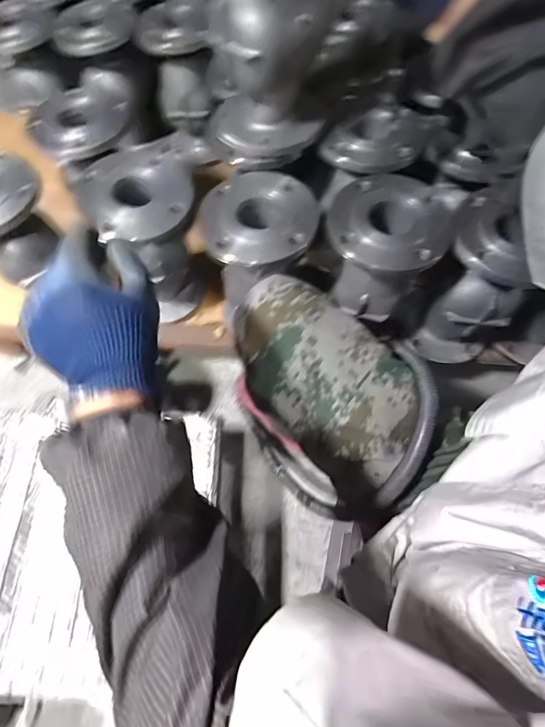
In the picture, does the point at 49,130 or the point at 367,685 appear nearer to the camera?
the point at 367,685

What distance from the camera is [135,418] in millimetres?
220

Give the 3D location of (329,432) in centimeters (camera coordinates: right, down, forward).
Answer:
(6.6, 8.1, 43.3)

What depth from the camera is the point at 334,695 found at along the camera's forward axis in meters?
0.144

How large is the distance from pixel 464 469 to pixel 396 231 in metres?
0.391

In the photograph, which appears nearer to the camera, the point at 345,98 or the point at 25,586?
the point at 25,586

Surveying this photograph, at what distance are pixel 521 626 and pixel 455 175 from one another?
60.5cm

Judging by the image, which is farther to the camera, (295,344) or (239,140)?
(239,140)

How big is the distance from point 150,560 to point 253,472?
0.610 m

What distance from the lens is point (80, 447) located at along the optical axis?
0.206 m

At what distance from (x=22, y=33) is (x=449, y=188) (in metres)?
0.888

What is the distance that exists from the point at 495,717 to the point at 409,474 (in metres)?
0.270

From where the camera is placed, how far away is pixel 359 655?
15.8 centimetres

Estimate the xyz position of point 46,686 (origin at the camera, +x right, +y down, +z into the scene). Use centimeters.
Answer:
(-30.8, 44.1, 49.3)

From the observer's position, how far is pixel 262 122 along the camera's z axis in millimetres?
578

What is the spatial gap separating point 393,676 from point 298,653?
40 millimetres

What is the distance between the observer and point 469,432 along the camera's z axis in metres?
0.272

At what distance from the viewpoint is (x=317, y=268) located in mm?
811

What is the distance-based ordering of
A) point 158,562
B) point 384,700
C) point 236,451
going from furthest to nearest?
point 236,451
point 158,562
point 384,700

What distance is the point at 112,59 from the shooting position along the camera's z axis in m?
0.765

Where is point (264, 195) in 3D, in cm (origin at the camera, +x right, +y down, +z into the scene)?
(-1.3, -25.6, 56.0)

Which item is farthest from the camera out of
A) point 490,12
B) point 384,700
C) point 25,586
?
point 25,586

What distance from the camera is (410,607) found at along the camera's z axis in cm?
25.3
